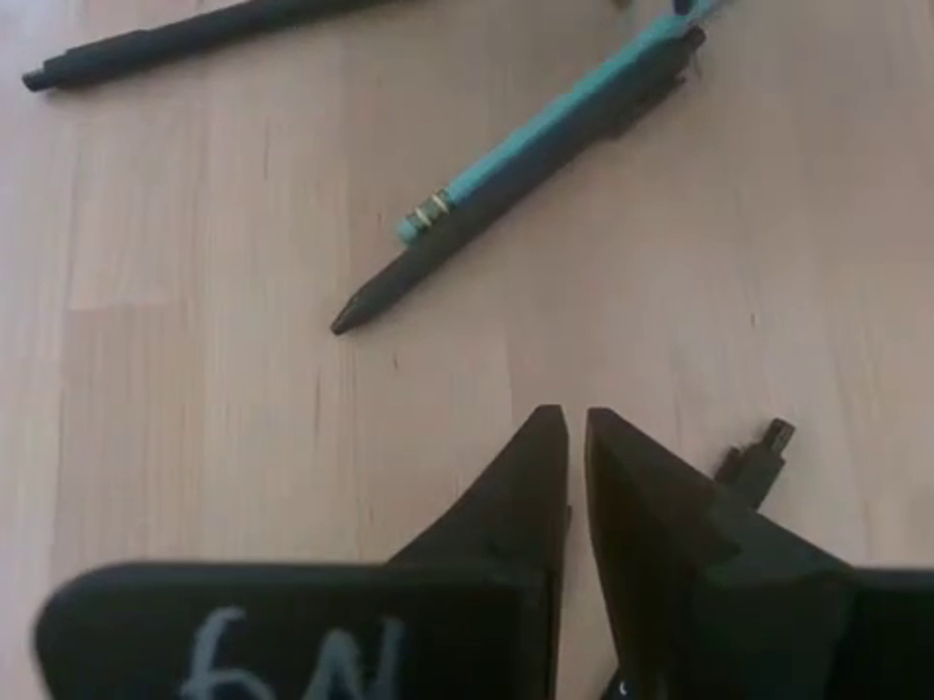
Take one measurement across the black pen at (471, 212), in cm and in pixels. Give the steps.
Actual size ≈ 14.4 cm
Edge pixels: (337, 315), (703, 37)
Apparent size = √((703 − 337)² + (315 − 37)²) = 460 px
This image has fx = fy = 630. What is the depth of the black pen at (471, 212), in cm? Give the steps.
Depth = focal length × actual size / apparent size = 630 × 14.4 / 460 = 19.7 cm
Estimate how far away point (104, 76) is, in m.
0.216
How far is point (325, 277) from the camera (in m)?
0.196
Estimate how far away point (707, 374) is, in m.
0.182
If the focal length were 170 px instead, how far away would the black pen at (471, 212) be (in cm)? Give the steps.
Depth = focal length × actual size / apparent size = 170 × 14.4 / 460 = 5.3 cm
